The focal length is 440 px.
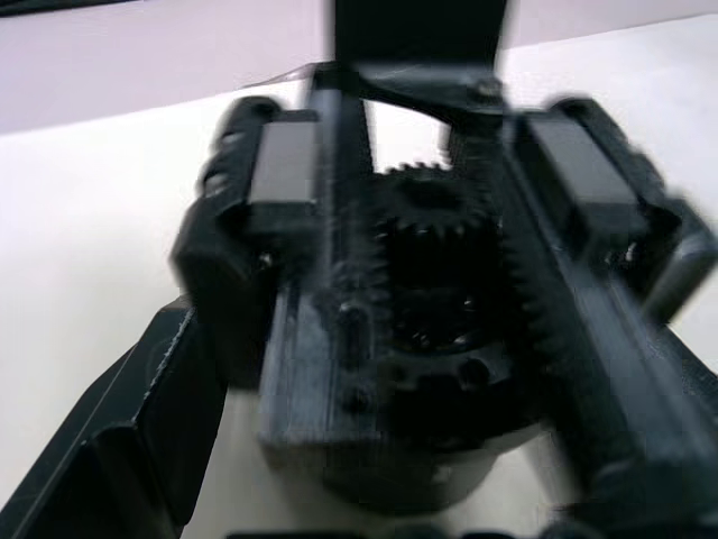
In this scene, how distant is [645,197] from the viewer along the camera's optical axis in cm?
6.3

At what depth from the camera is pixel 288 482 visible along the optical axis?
0.088 meters

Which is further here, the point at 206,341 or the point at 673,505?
the point at 206,341

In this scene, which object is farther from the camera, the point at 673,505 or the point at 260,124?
the point at 260,124

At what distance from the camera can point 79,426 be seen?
58 millimetres

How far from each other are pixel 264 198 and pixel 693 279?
63mm

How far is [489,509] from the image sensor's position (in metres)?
0.088

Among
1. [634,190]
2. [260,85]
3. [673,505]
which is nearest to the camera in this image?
[673,505]

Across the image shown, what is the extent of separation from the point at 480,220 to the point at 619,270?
0.82 inches

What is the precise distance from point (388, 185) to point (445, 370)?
0.100 feet

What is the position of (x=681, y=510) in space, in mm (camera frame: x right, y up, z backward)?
(32, -24, -43)

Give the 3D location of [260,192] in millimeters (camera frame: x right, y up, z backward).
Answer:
(-13, 10, -62)

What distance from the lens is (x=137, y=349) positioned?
0.219ft

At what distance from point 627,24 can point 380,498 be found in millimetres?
350

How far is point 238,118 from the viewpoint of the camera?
0.244ft

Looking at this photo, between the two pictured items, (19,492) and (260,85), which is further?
(260,85)

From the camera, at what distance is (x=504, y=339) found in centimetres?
6.3

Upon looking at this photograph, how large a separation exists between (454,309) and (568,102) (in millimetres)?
41

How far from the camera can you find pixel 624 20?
0.301 meters

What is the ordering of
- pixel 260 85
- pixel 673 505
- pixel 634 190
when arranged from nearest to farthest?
1. pixel 673 505
2. pixel 634 190
3. pixel 260 85

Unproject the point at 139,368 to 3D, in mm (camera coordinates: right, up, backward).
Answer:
(-31, -15, -64)

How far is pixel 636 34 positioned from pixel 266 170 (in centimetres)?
32.5

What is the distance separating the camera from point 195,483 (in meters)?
0.072
